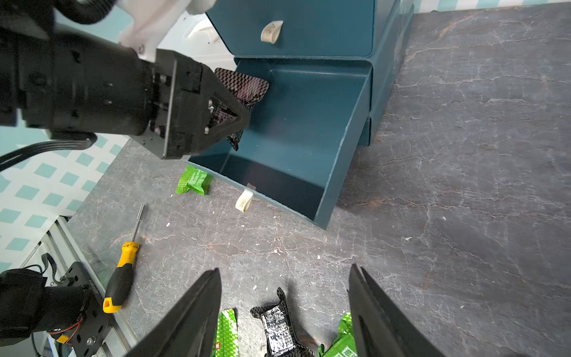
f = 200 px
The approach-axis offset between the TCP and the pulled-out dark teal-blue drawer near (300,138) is 19.9 cm.
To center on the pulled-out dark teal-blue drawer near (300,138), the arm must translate right.
